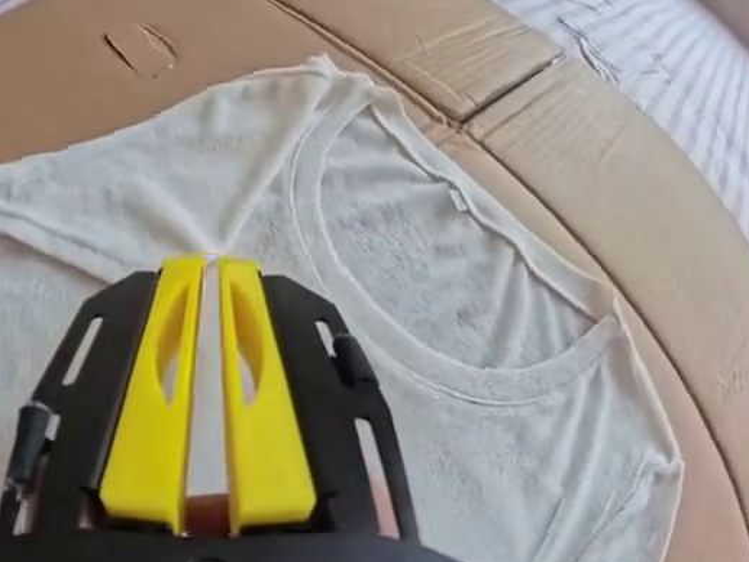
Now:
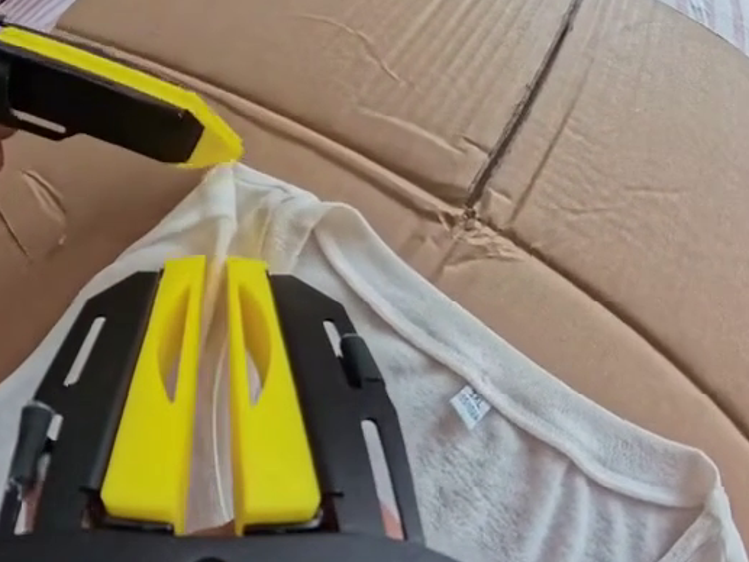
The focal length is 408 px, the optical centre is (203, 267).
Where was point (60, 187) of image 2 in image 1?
[171, 38]
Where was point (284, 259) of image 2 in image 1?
[353, 106]
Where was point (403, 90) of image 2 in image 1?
[432, 61]
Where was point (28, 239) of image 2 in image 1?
[136, 60]
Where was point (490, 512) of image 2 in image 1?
[469, 266]
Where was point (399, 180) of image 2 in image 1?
[422, 99]
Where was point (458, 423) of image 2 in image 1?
[448, 211]
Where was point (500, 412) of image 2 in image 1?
[473, 213]
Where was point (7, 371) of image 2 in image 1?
[97, 136]
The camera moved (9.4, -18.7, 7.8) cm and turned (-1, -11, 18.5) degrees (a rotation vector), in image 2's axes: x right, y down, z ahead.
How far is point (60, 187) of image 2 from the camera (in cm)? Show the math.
Same point in image 1: (171, 38)
Lens distortion: too large to triangulate
Depth ≈ 36.0 cm
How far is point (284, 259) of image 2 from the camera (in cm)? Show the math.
Same point in image 1: (353, 106)
Lens distortion: too large to triangulate
Depth ≈ 22.5 cm
